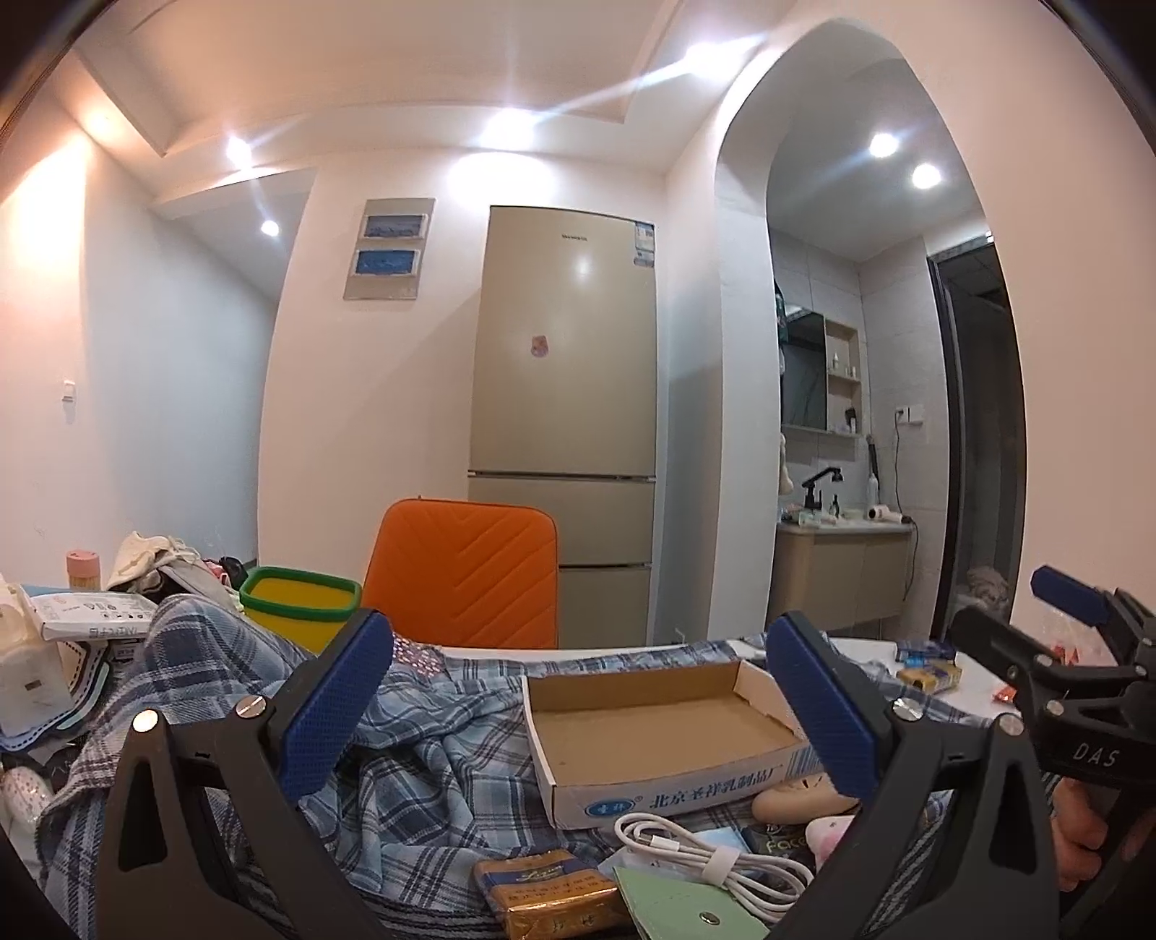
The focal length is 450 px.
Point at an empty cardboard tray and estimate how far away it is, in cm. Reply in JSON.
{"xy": [649, 792], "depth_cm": 22.7}
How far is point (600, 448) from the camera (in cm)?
121.8
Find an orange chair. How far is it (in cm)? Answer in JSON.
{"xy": [462, 572], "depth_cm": 74.7}
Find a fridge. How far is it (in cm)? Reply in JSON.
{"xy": [563, 404], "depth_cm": 119.7}
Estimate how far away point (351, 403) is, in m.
1.560
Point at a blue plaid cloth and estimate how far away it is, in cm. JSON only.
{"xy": [433, 760], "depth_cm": 26.4}
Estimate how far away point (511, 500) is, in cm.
117.4
